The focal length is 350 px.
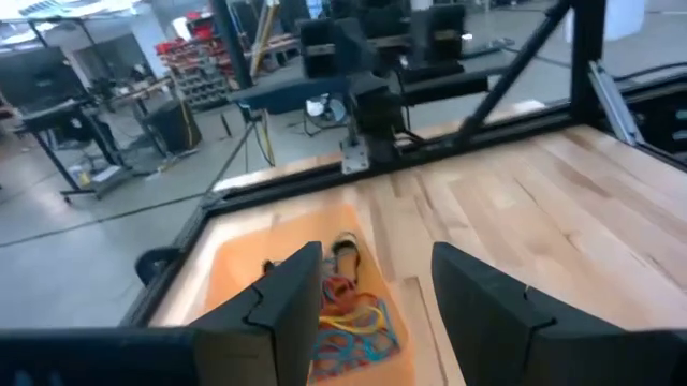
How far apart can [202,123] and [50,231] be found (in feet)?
7.10

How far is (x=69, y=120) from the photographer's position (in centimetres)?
365.7

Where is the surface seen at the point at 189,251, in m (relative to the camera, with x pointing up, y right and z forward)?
(-0.094, -0.268, 0.590)

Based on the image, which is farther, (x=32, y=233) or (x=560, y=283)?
(x=32, y=233)

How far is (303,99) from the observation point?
97.8 cm

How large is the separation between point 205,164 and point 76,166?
157.8cm

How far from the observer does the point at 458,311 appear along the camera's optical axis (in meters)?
0.09

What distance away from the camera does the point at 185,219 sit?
9.370 ft

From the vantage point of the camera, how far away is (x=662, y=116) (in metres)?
0.60

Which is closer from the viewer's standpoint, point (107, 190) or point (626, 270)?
point (626, 270)

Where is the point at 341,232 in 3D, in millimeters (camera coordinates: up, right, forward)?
(-51, -7, 494)

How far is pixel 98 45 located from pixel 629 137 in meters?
4.71

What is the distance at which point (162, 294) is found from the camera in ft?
1.65

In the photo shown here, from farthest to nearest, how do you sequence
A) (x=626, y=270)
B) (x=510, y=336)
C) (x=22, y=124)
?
(x=22, y=124)
(x=626, y=270)
(x=510, y=336)

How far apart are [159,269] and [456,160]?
1.742 ft

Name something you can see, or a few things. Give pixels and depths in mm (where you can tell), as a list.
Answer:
- rubber bands [349,323]
- bin [231,269]: 465 mm

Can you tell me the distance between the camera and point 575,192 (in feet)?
1.51

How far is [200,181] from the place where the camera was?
11.325 ft
